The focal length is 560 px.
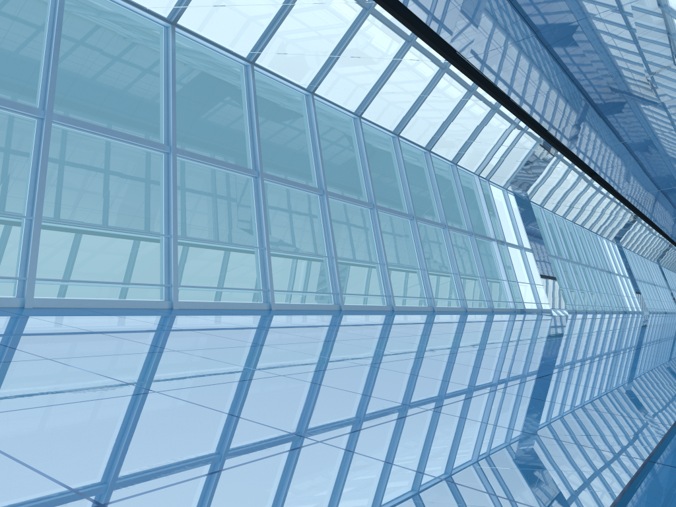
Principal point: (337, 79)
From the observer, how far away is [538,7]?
21.6ft

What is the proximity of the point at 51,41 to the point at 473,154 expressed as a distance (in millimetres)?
11465

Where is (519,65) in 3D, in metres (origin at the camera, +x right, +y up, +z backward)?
(2.59, 0.20, -7.99)

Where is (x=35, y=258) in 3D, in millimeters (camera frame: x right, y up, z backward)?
(-3382, -2001, -6245)

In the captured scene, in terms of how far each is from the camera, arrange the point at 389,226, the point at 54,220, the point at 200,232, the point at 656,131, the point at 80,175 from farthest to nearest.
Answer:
the point at 80,175 → the point at 200,232 → the point at 389,226 → the point at 656,131 → the point at 54,220

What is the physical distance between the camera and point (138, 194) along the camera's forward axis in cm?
5344

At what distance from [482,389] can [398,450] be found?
1.75 metres

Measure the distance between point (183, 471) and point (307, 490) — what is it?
0.40 metres

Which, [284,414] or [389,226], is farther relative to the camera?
[389,226]

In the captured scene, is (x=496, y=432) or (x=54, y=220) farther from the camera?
(x=54, y=220)

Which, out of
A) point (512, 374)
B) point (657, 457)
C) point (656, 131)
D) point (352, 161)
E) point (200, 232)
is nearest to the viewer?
point (657, 457)

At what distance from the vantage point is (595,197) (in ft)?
58.9

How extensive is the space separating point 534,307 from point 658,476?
17995 mm

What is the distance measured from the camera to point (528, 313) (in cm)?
1736

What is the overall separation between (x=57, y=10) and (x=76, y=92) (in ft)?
182

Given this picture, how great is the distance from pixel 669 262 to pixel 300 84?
156 ft

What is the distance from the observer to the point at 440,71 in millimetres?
8406

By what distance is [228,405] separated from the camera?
2.64 metres

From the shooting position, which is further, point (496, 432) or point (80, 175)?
point (80, 175)

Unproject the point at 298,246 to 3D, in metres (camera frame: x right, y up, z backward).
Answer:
(-3.01, -12.82, -42.83)

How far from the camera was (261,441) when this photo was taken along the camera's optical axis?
2123 mm

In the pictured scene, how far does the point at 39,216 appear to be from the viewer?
6475 mm

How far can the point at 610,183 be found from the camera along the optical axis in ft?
49.2
